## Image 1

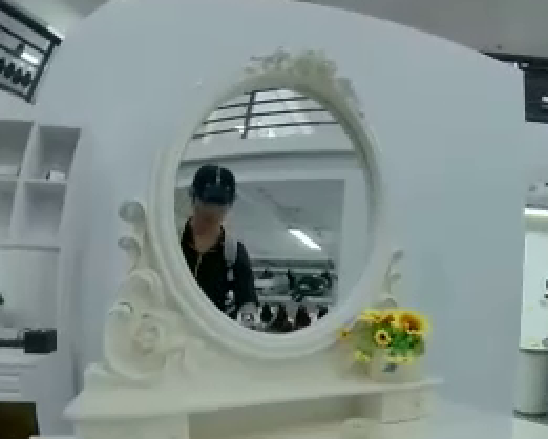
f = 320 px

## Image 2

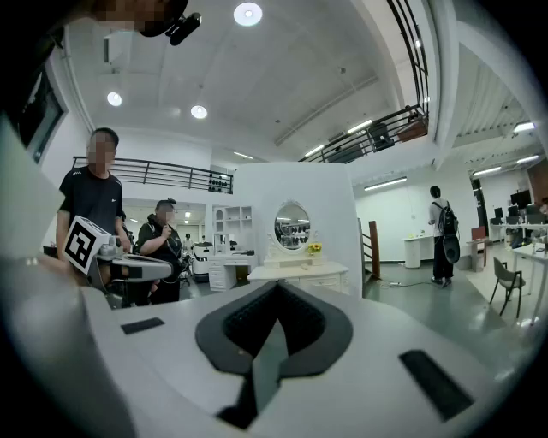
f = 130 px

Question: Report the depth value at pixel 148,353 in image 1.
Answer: About 55.5 cm.

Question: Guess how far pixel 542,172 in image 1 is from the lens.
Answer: About 228.1 cm.

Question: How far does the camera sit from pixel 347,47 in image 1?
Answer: About 126.6 cm.

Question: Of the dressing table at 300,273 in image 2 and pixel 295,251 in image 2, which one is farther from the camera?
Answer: Pixel 295,251 in image 2.

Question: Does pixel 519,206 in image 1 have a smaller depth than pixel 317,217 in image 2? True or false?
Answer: True.

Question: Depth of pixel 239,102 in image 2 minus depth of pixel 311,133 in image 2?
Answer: About -188.5 cm.

